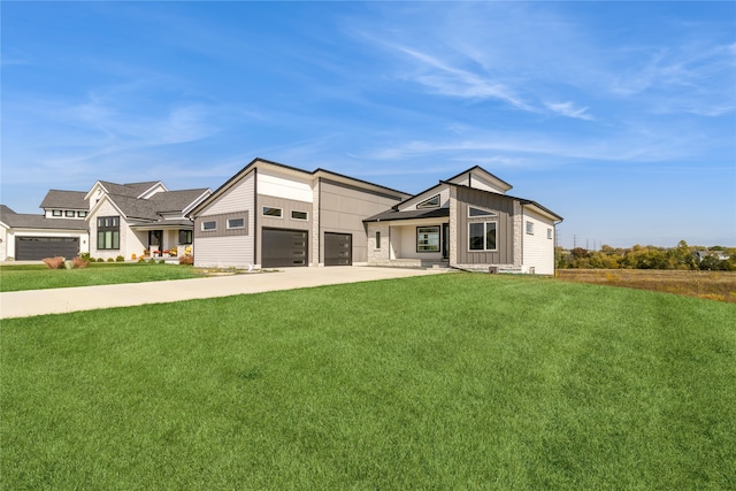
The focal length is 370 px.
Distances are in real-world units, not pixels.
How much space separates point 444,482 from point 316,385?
187cm

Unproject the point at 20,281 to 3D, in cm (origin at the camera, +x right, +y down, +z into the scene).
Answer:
(-1132, 116, 1216)

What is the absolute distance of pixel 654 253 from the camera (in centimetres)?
3759

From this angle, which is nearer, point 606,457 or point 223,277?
point 606,457

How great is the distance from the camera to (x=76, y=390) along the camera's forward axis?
4203 mm

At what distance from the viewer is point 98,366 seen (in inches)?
190

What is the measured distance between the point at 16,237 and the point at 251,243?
32399mm

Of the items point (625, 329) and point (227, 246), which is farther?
point (227, 246)

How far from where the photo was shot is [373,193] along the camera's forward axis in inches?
1109

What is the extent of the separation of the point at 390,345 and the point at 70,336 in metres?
4.98

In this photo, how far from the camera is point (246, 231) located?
2153 cm

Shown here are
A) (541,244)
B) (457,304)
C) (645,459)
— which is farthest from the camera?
(541,244)

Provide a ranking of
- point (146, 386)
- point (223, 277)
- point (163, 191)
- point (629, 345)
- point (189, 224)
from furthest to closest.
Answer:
1. point (163, 191)
2. point (189, 224)
3. point (223, 277)
4. point (629, 345)
5. point (146, 386)

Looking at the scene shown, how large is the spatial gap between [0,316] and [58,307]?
95 centimetres

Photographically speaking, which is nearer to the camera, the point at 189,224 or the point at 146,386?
the point at 146,386

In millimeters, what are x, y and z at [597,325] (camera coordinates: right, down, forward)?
(4132, 1450, 6727)

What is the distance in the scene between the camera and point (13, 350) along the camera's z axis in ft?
17.4

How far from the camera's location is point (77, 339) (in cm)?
569

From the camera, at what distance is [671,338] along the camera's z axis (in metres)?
6.21

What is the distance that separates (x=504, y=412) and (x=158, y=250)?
3525 cm

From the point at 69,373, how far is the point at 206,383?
1.81 m

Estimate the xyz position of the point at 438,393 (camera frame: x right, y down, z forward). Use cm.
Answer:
(79, 165, 416)

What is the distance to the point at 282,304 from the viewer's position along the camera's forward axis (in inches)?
317
